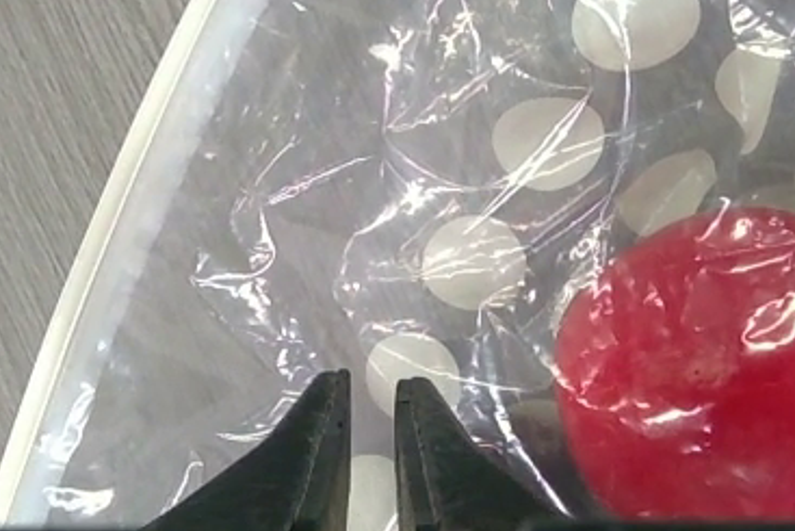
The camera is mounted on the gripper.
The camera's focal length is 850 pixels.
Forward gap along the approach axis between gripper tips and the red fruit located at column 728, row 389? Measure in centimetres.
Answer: 1.9 cm.
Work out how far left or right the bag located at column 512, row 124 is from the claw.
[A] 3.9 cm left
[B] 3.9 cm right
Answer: B
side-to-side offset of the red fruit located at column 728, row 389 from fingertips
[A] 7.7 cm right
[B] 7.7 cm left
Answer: A
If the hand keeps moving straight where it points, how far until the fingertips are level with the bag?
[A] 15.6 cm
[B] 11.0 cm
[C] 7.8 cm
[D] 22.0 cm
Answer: B
